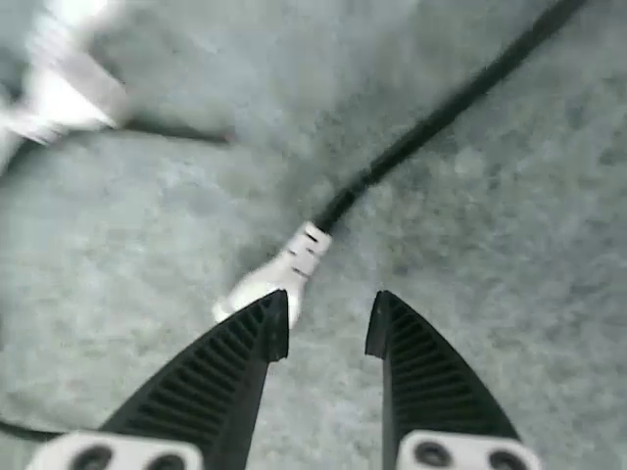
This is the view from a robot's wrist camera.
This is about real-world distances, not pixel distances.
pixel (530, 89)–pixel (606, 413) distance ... 95 mm
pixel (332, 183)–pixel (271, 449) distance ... 97 mm
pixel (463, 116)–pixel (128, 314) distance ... 132 mm
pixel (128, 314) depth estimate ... 161 mm
